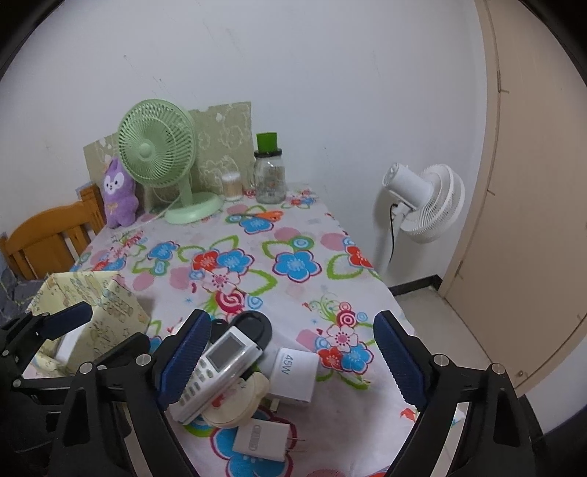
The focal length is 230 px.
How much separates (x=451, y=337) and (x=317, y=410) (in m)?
1.190

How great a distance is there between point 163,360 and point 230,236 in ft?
1.358

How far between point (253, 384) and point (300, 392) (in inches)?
1.79

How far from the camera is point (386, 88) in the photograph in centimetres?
56.9

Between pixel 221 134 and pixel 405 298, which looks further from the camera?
pixel 405 298

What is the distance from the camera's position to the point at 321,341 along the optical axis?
0.844 ft

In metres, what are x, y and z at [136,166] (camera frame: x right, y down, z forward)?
(-0.352, -0.194, 0.398)

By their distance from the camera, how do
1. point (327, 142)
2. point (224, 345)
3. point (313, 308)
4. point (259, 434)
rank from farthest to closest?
point (327, 142)
point (313, 308)
point (224, 345)
point (259, 434)

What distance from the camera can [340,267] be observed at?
37.3 cm

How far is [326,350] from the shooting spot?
247 millimetres

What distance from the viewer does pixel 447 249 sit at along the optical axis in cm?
107.0

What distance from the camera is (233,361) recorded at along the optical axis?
195 mm

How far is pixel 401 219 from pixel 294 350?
633mm

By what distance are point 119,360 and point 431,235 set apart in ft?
2.435

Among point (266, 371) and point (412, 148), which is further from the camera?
point (412, 148)

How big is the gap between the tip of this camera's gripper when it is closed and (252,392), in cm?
11.1

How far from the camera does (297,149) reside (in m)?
0.657

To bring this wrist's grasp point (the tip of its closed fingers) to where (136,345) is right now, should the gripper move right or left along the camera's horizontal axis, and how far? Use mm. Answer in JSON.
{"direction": "left", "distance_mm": 99}

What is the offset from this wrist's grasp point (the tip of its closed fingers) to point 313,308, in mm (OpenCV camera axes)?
(29, 42, 174)

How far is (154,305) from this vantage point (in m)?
0.307

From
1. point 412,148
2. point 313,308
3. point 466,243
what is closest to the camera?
point 313,308

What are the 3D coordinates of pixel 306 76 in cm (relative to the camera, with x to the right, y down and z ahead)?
(4.4, -52.1, 52.2)

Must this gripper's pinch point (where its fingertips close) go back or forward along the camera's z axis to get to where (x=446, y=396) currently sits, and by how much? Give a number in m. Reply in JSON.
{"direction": "back", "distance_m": 0.081}

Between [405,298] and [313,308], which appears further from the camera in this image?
[405,298]

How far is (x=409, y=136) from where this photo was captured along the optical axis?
2.239 feet

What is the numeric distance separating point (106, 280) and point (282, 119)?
60.9cm

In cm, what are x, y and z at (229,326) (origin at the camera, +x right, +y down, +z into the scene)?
(-7.7, 9.3, 26.3)
